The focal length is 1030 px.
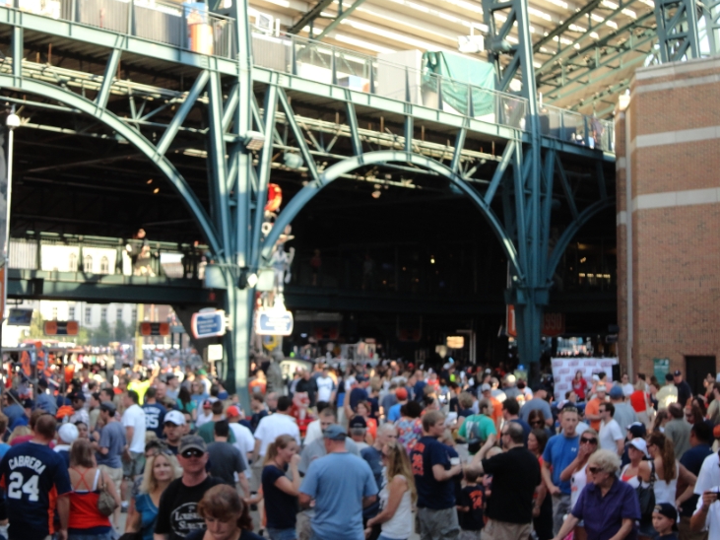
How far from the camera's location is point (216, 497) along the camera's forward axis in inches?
202

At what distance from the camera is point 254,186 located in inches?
963

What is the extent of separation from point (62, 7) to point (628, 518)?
17.0 metres

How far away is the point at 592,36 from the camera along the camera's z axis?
47141 millimetres

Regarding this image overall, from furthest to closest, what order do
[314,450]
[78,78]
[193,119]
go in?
[193,119], [78,78], [314,450]

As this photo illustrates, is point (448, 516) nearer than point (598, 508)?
No

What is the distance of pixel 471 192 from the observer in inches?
1201

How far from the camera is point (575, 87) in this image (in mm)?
48384

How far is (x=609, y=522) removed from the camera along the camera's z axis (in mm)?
7793

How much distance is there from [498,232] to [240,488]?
23971mm

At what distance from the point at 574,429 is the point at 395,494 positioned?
8.78 feet

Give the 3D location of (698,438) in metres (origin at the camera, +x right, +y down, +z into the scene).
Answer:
(2.97, 1.47, 9.17)

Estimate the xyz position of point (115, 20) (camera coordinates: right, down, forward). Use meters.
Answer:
(-5.19, -5.30, 21.78)

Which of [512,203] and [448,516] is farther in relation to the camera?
[512,203]

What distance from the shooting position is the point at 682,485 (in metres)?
9.23

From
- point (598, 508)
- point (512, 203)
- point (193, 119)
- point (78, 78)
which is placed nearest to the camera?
point (598, 508)

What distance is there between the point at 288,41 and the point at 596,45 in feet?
82.8

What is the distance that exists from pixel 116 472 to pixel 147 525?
471 centimetres

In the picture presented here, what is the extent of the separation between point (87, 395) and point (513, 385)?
7862 millimetres

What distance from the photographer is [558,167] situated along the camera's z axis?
109ft

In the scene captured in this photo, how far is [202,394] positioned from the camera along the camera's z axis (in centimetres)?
1749

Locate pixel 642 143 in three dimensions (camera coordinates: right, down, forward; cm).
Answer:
(802, -359, 2972)

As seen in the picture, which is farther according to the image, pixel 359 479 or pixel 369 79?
pixel 369 79
